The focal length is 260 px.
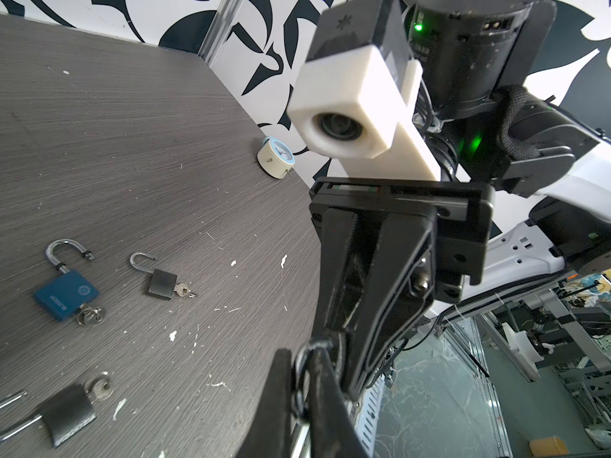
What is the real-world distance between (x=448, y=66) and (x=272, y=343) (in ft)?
1.22

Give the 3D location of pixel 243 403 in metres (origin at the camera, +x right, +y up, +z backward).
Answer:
(-0.077, -0.200, -0.321)

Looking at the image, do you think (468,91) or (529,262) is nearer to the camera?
(468,91)

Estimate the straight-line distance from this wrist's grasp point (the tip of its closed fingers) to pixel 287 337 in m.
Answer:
0.34

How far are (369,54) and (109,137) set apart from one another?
450 millimetres

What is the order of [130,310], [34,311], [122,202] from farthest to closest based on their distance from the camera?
[122,202] → [130,310] → [34,311]

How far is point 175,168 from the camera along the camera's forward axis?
1.441 feet

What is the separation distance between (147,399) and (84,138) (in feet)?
1.10

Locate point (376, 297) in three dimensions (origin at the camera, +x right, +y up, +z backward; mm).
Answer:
(32, -28, -118)

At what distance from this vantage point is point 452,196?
0.13 metres

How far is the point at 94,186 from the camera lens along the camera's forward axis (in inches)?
12.96

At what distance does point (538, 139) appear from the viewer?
7.43 inches

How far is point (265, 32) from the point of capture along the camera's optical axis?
689 mm

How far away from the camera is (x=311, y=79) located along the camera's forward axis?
8.8cm

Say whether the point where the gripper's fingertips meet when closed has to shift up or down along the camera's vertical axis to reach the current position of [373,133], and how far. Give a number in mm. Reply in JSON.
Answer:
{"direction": "up", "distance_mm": 78}

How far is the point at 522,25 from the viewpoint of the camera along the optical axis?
5.53 inches

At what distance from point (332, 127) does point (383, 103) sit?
0.02 metres

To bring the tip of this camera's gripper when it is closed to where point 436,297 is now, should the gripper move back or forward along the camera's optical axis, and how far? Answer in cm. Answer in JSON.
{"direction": "forward", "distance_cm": 6.4}

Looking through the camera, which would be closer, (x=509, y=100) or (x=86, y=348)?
(x=509, y=100)

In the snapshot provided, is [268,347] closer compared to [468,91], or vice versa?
[468,91]

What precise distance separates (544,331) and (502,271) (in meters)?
1.04

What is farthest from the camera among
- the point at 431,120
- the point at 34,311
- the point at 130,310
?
the point at 130,310

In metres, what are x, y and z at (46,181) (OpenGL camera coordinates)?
(-0.310, 0.053, -0.294)

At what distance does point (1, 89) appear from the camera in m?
0.31

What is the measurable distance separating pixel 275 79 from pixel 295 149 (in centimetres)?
19.0

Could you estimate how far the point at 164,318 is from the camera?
0.31m

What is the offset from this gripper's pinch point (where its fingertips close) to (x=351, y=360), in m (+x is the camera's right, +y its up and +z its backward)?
(0.023, -0.005, -0.017)
